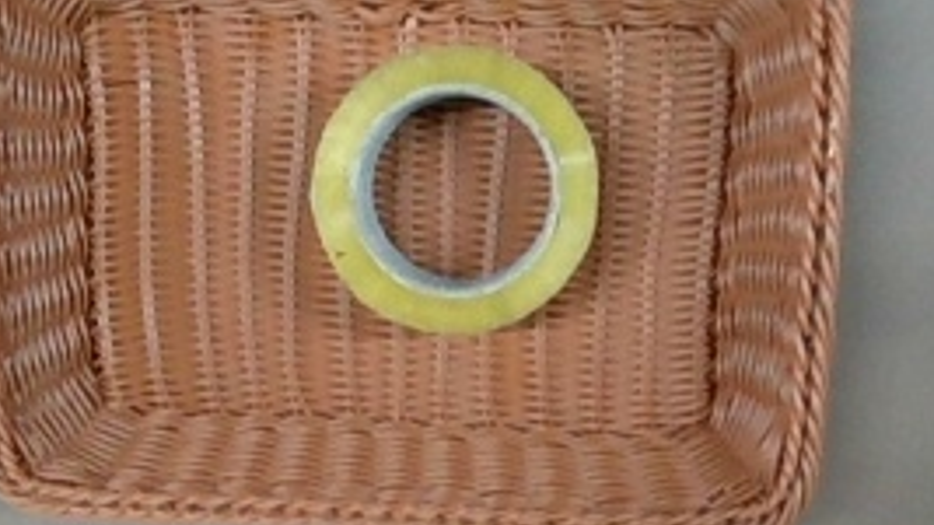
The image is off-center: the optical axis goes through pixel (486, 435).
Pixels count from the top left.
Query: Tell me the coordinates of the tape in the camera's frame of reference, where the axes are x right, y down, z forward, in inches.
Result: (-0.9, -5.4, 20.7)
